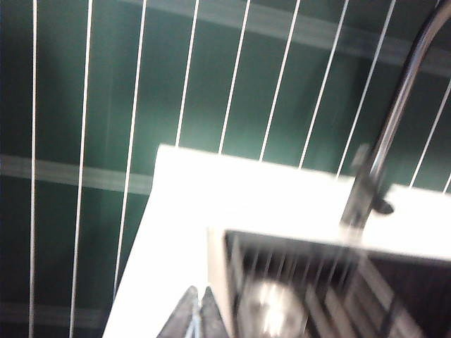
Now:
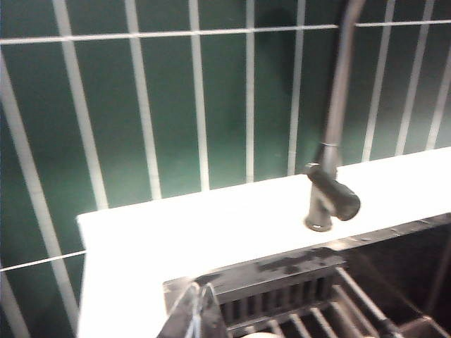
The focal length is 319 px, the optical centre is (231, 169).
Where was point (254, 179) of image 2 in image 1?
[304, 168]
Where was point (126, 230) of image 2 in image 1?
[186, 172]
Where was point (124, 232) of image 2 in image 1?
[184, 173]
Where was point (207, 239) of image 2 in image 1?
[250, 201]
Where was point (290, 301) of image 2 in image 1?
[309, 268]
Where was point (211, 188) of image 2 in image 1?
[264, 162]
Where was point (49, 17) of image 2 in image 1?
out of view
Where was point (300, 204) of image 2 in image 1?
[338, 205]
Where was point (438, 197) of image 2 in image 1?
out of view
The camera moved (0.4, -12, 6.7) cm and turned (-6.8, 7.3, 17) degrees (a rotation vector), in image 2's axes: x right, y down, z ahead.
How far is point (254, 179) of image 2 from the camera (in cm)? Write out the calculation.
Match in image 1: (304, 168)
Lens distortion: small
Without the rotation = (304, 168) rotated by (6.8, -7.3, -17) degrees = (254, 116)
Shift in y = 116 - 179 = -63 px
Pixels from centre = 116 - 169 = -53 px
Depth = (focal length * move down - pixels from centre * move ahead) / shift = (319 * (-12) - (-53) * 6.7) / (-63) = (-3828 - (-355.1)) / (-63) = -3472.9 / (-63) = 55.1 cm
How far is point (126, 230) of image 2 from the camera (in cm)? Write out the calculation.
Match in image 1: (186, 172)
Lens distortion: small
Without the rotation = (186, 172) rotated by (6.8, -7.3, -17) degrees = (141, 154)
Shift in y = 154 - 230 = -76 px
Pixels from centre = 154 - 169 = -15 px
Depth = (focal length * move down - pixels from centre * move ahead) / shift = (319 * (-12) - (-15) * 6.7) / (-76) = (-3828 - (-100.5)) / (-76) = -3727.5 / (-76) = 49.0 cm
